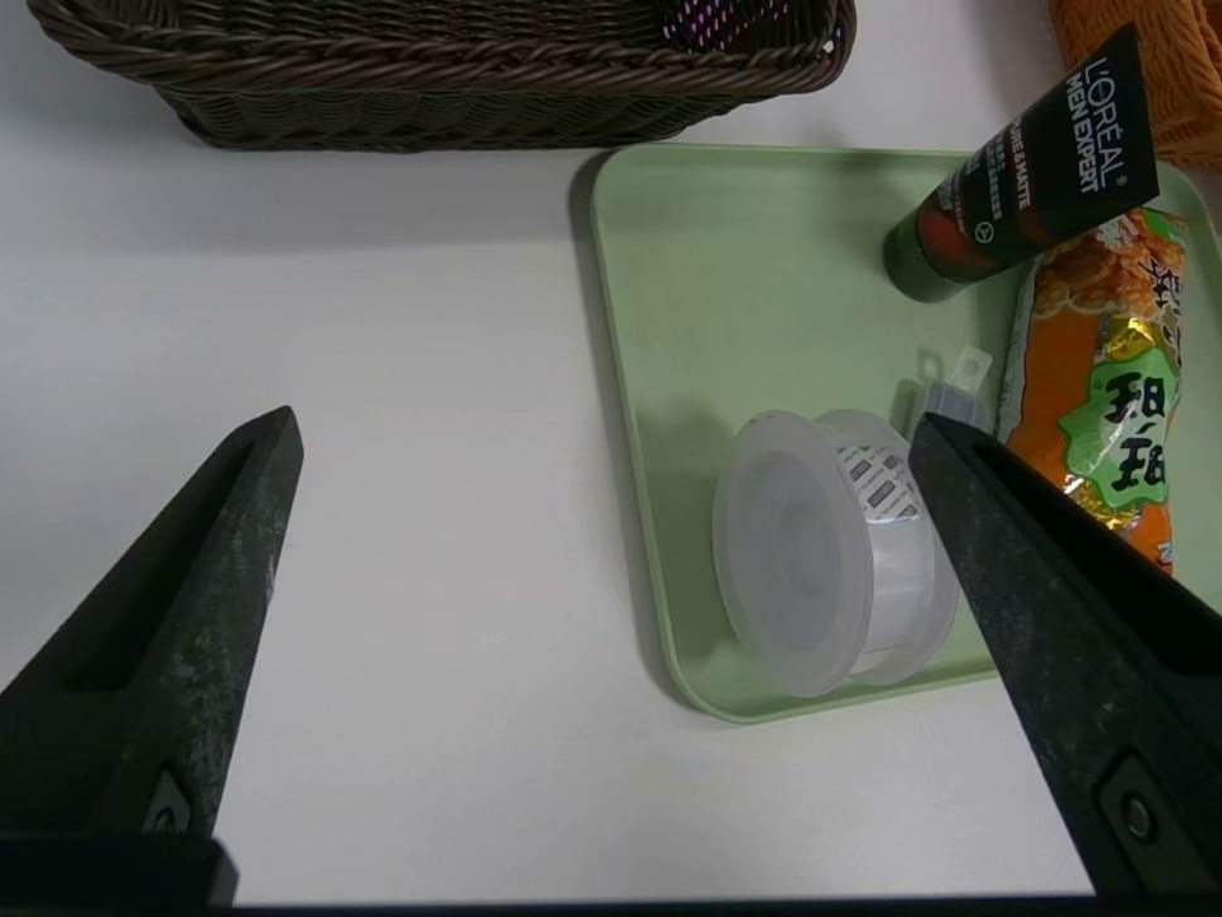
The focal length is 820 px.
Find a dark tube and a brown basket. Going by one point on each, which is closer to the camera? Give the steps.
Dark tube: at (1064, 170), depth ≈ 33.1 cm
Brown basket: at (284, 74), depth ≈ 26.6 cm
Comparison: 26.6 < 33.1
Closer to the camera: brown basket
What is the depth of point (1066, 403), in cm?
38.3
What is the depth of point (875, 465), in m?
0.28
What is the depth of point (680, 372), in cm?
38.0
